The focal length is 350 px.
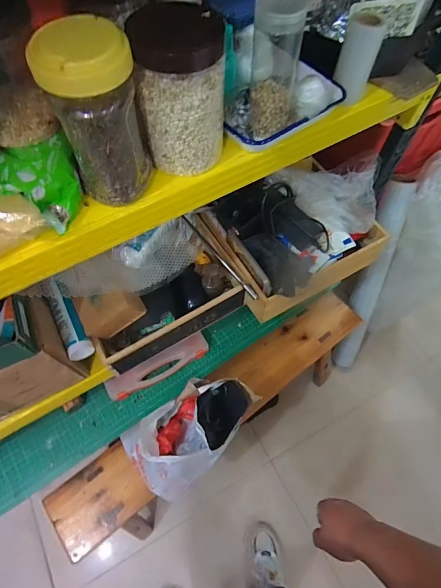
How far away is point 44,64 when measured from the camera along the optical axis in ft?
0.981

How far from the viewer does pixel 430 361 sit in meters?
1.552

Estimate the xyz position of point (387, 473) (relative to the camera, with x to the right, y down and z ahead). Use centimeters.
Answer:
(63.0, 67.5, 130.7)

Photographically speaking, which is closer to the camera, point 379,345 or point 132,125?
point 132,125

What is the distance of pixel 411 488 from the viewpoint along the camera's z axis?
127.9cm

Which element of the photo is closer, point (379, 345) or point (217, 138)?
point (217, 138)

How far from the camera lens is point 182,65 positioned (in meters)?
0.345

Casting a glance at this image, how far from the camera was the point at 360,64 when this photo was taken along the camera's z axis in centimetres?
47.7

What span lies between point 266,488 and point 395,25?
4.526 feet

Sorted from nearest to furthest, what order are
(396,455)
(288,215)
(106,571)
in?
(288,215) → (106,571) → (396,455)

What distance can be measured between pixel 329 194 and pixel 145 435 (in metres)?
0.678

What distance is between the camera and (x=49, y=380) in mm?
665

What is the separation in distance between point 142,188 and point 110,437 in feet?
2.118

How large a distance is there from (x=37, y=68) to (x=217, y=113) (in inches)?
7.17

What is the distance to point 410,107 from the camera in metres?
0.618

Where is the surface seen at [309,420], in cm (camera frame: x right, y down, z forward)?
(35.5, 50.7, 138.8)

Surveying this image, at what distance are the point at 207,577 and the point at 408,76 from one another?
1561mm

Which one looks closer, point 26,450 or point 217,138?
point 217,138

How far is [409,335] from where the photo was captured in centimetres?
158.8

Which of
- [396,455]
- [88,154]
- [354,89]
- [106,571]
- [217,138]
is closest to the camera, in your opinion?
[88,154]

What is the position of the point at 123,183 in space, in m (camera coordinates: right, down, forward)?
(-0.109, -0.125, 0.391)

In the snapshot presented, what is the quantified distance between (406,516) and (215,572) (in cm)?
71.0

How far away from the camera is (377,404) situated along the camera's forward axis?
139.6 cm
